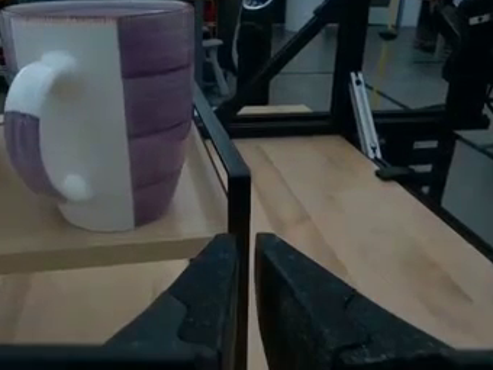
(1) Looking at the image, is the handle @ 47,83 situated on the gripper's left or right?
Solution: Left for the handle @ 47,83.
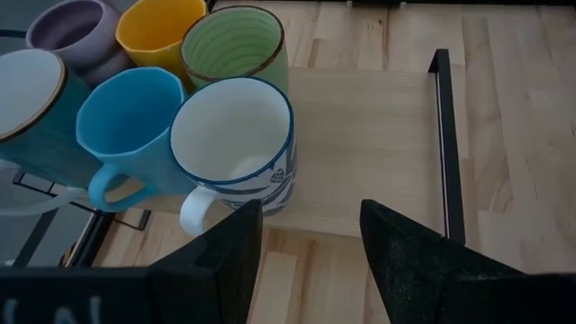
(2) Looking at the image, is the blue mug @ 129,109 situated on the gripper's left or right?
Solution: Left for the blue mug @ 129,109.
